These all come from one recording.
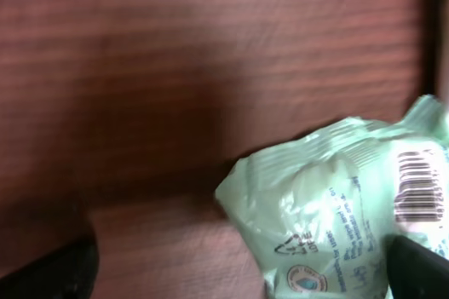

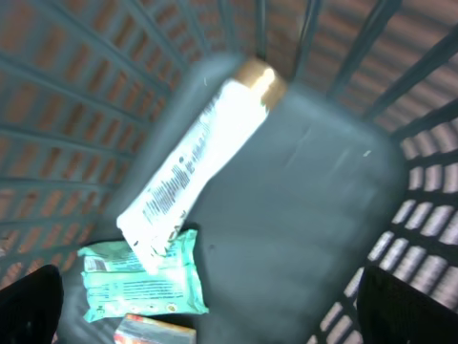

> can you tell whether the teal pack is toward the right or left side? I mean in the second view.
left
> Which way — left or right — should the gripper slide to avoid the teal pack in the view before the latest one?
left
